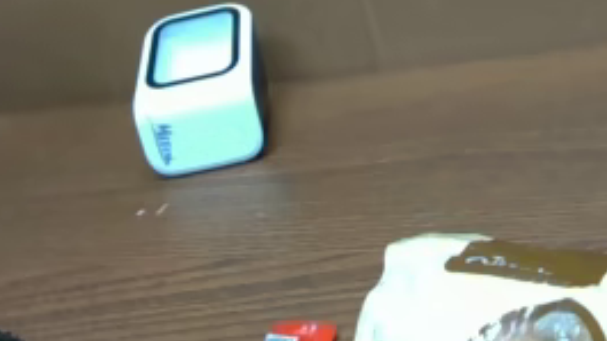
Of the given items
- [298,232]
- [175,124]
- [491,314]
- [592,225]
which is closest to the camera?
[491,314]

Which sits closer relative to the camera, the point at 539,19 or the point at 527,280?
the point at 527,280

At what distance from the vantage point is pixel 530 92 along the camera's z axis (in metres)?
0.542

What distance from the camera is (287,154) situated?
558 mm

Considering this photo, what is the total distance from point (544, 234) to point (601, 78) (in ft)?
0.633

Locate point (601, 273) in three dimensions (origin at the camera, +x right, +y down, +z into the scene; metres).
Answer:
(0.135, 0.047, 0.328)

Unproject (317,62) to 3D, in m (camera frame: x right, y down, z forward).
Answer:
(0.014, -0.097, 0.664)

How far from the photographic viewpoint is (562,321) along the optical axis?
0.304 metres

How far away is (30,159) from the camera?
0.675m

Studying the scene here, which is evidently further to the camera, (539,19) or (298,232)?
(539,19)

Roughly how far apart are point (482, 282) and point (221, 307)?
153 millimetres

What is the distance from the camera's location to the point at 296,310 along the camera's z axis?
40.3cm

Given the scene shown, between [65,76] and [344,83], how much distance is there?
29.6 centimetres

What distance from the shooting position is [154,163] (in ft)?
1.850

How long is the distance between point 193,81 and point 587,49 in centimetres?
31.4

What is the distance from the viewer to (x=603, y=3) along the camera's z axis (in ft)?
1.826

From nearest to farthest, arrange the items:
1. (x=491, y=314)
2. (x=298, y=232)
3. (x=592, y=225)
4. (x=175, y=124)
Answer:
(x=491, y=314) < (x=592, y=225) < (x=298, y=232) < (x=175, y=124)

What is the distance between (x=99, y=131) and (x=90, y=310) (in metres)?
0.274

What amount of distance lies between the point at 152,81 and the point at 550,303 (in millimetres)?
355

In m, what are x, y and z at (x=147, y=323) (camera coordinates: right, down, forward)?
(-0.083, 0.083, 0.429)

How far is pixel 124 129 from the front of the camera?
27.00 inches

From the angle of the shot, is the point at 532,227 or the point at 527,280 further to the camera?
the point at 532,227

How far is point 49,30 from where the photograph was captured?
0.738m
